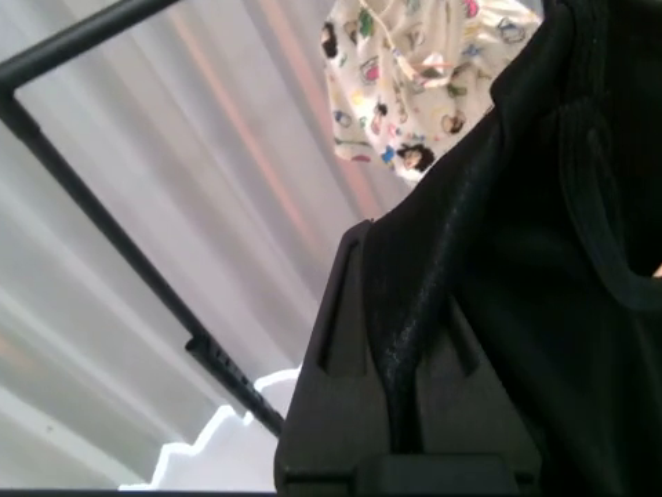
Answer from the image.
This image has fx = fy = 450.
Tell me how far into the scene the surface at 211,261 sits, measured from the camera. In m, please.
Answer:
1.22 meters
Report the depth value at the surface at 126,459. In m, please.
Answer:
1.36 meters
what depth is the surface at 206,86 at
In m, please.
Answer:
1.03 meters
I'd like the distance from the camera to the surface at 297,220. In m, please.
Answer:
1.27 meters
